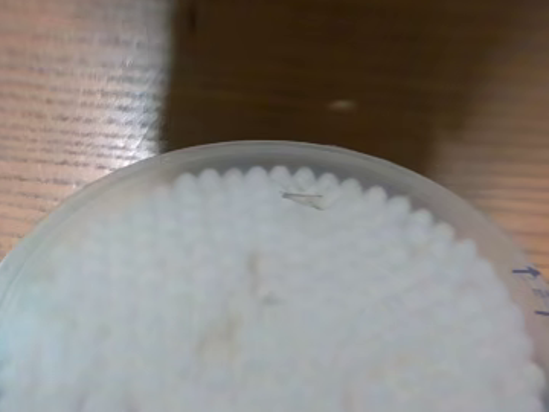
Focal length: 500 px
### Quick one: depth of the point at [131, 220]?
approximately 3.0 in

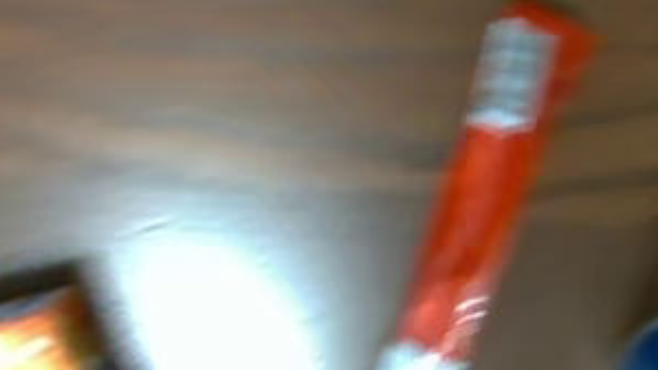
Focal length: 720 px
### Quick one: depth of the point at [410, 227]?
approximately 10.1 in

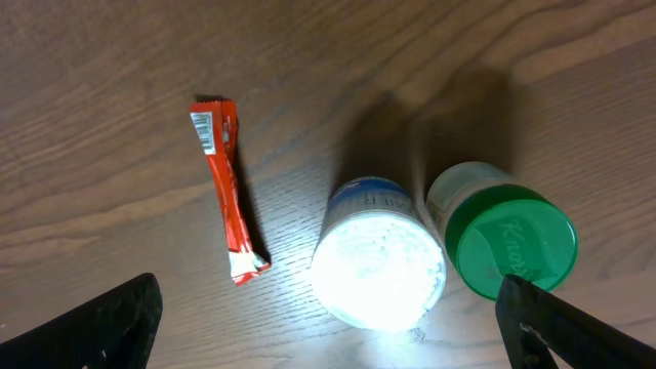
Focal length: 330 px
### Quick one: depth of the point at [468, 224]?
approximately 7.1 in

